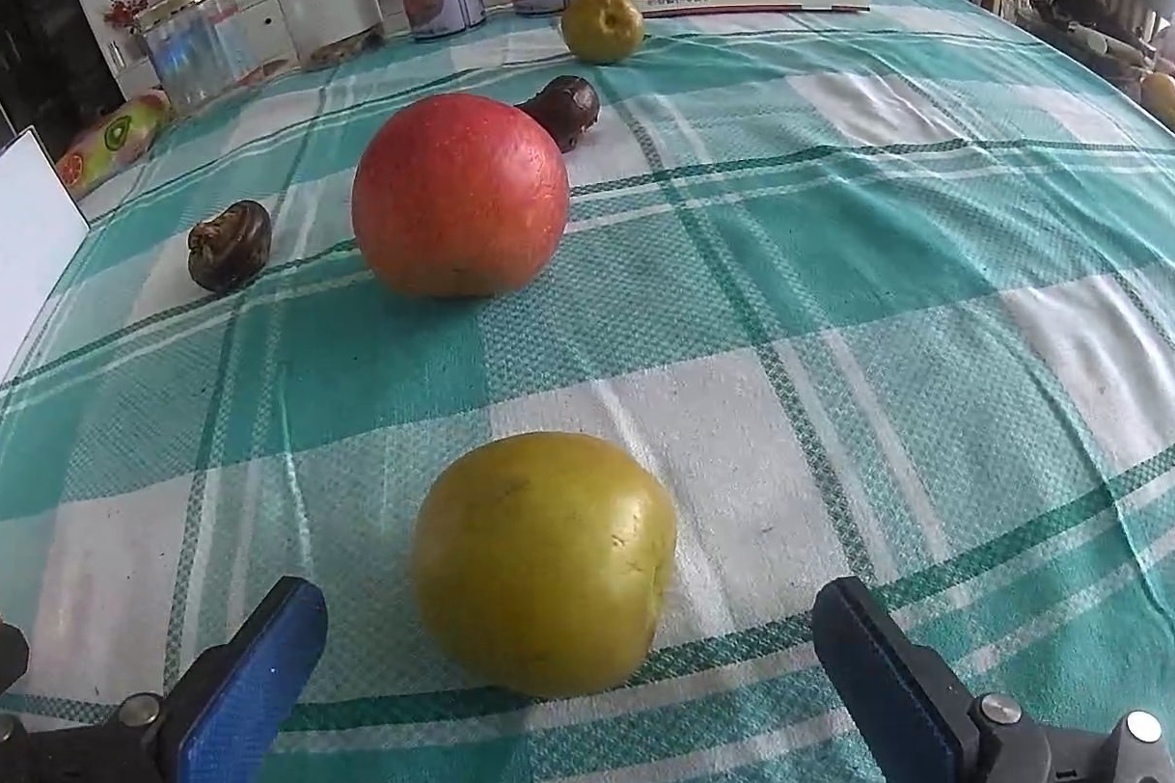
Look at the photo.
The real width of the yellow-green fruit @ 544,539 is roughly 4cm.
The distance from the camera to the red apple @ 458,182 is 15cm.
